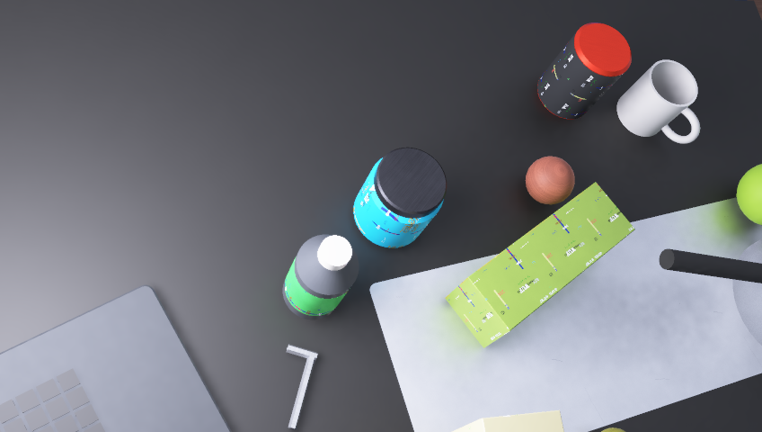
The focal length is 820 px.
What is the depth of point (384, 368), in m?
0.858
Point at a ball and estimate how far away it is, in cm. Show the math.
Position in the image: (550, 180)
Endpoints: (526, 180), (574, 180)
Span in the image = 574 − 526 = 48 px
Physical span ≈ 5.5 cm
Depth = focal length × physical span / span in the image = 820 × 5.5 / 48 = 94.0 cm
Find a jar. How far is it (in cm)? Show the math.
Position in the image: (400, 197)
Endpoints: (371, 240), (429, 154)
Span in the image = √((429 − 371)² + (240 − 154)²) = 104 px
Physical span ≈ 11.4 cm
Depth = focal length × physical span / span in the image = 820 × 11.4 / 104 = 89.9 cm
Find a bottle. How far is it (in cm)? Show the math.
Position in the image: (320, 276)
Endpoints: (293, 263), (347, 290)
Span in the image = √((347 − 293)² + (290 − 263)²) = 60 px
Physical span ≈ 5.8 cm
Depth = focal length × physical span / span in the image = 820 × 5.8 / 60 = 79.3 cm
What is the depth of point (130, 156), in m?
0.876
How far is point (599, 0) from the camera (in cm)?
114.1
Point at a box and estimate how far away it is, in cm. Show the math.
Position in the image: (538, 265)
Endpoints: (465, 322), (615, 205)
Span in the image = √((615 − 465)² + (322 − 205)²) = 190 px
Physical span ≈ 21.5 cm
Depth = focal length × physical span / span in the image = 820 × 21.5 / 190 = 92.8 cm
